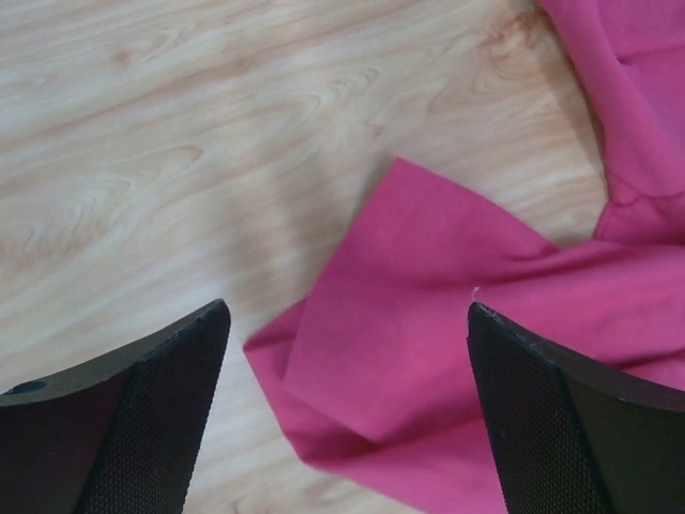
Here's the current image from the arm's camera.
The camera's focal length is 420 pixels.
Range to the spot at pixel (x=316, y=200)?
21.0 cm
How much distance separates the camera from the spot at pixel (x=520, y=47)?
21.1 cm
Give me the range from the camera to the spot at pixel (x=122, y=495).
8.1 cm
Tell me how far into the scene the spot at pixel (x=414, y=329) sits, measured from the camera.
19.6 cm
